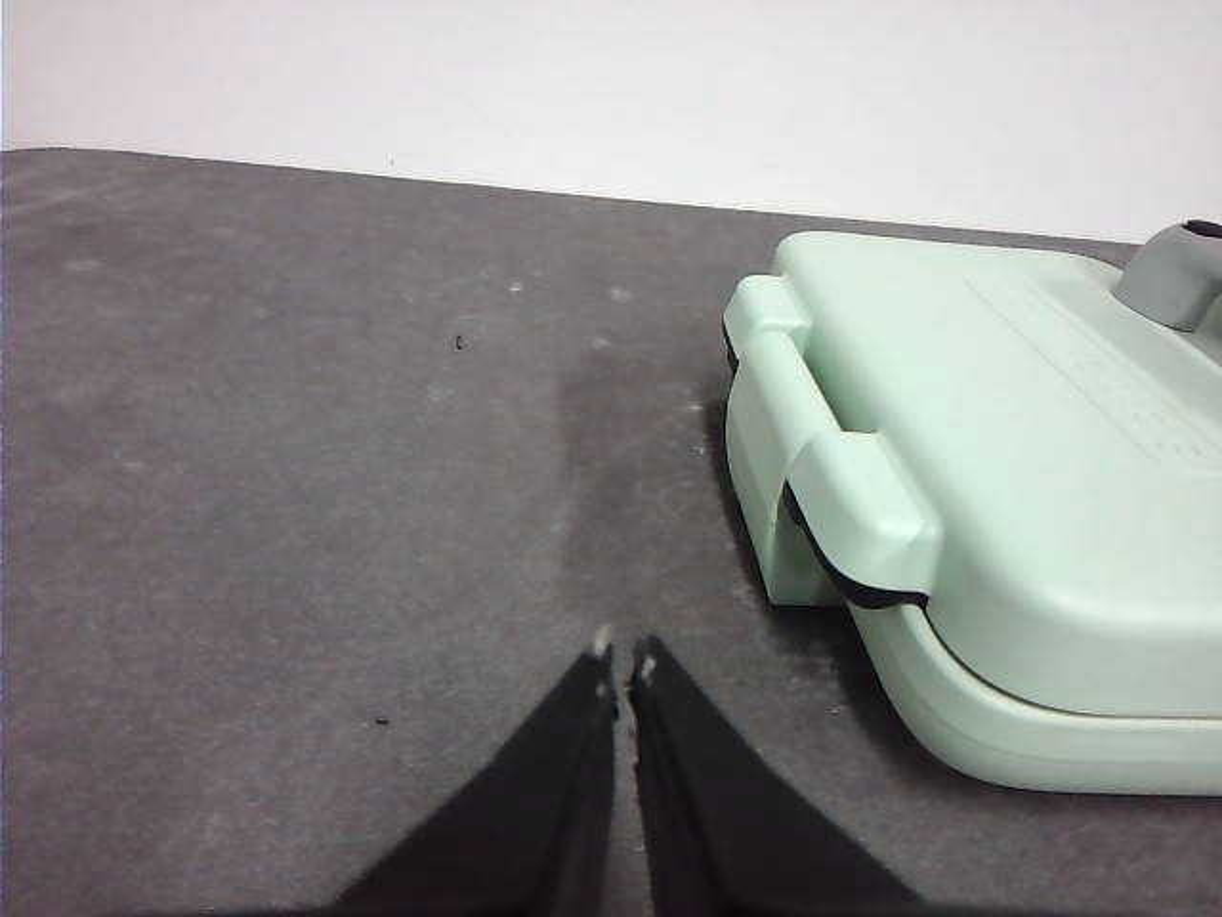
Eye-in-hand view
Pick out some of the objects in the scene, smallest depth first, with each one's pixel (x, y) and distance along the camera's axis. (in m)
- light green plastic case: [1007, 470], 0.238 m
- gray plastic object: [1175, 277], 0.328 m

